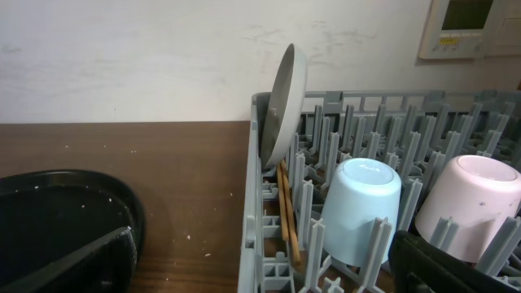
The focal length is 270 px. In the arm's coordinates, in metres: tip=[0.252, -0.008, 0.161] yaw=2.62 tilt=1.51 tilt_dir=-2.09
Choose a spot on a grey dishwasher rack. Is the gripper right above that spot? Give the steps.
Grey dishwasher rack: at (254, 220)
Going straight down, the gripper lands: below the image
Gap right in the image ~ -0.005 m
Gap up in the image ~ 0.086 m
Image right, in the arm's axes = (cos(yaw), sin(yaw)) = (cos(2.62), sin(2.62)) = (-0.867, 0.498)
Image up, in the arm's axes = (-sin(yaw), cos(yaw)) = (-0.498, -0.867)
Move = gap right * image right + gap up * image up = -0.005 * (-0.867, 0.498) + 0.086 * (-0.498, -0.867) = (-0.038, -0.077) m
Target = tip + move = (0.252, -0.008) + (-0.038, -0.077) = (0.214, -0.085) m
Length of the move = sqrt((-0.038)**2 + (-0.077)**2) = 0.086 m
Lined up (within 0.02 m)? 0.086 >= 0.02, so no
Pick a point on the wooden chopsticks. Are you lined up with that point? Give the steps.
Wooden chopsticks: at (287, 216)
Going straight down, the gripper lands: below the image
Gap right in the image ~ 0.030 m
Gap up in the image ~ 0.169 m
Image right, in the arm's axes = (cos(yaw), sin(yaw)) = (cos(2.62), sin(2.62)) = (-0.867, 0.498)
Image up, in the arm's axes = (-sin(yaw), cos(yaw)) = (-0.498, -0.867)
Move = gap right * image right + gap up * image up = 0.030 * (-0.867, 0.498) + 0.169 * (-0.498, -0.867) = (-0.110, -0.132) m
Target = tip + move = (0.252, -0.008) + (-0.110, -0.132) = (0.142, -0.140) m
Length of the move = sqrt((-0.110)**2 + (-0.132)**2) = 0.172 m
Lined up (within 0.02 m)? 0.172 >= 0.02, so no
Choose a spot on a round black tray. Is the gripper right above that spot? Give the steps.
Round black tray: at (57, 207)
Going straight down, the gripper lands: below the image
Gap right in the image ~ -0.289 m
Gap up in the image ~ 0.212 m
Image right, in the arm's axes = (cos(yaw), sin(yaw)) = (cos(2.62), sin(2.62)) = (-0.867, 0.498)
Image up, in the arm's axes = (-sin(yaw), cos(yaw)) = (-0.498, -0.867)
Move = gap right * image right + gap up * image up = -0.289 * (-0.867, 0.498) + 0.212 * (-0.498, -0.867) = (0.145, -0.328) m
Target = tip + move = (0.252, -0.008) + (0.145, -0.328) = (0.397, -0.336) m
Length of the move = sqrt(0.145**2 + (-0.328)**2) = 0.359 m
Lined up (within 0.02 m)? 0.359 >= 0.02, so no
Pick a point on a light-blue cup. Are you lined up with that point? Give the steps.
Light-blue cup: at (362, 207)
Going straight down, the gripper lands: below the image
Gap right in the image ~ 0.086 m
Gap up in the image ~ 0.106 m
Image right, in the arm's axes = (cos(yaw), sin(yaw)) = (cos(2.62), sin(2.62)) = (-0.867, 0.498)
Image up, in the arm's axes = (-sin(yaw), cos(yaw)) = (-0.498, -0.867)
Move = gap right * image right + gap up * image up = 0.086 * (-0.867, 0.498) + 0.106 * (-0.498, -0.867) = (-0.127, -0.049) m
Target = tip + move = (0.252, -0.008) + (-0.127, -0.049) = (0.125, -0.057) m
Length of the move = sqrt((-0.127)**2 + (-0.049)**2) = 0.136 m
Lined up (within 0.02 m)? 0.136 >= 0.02, so no
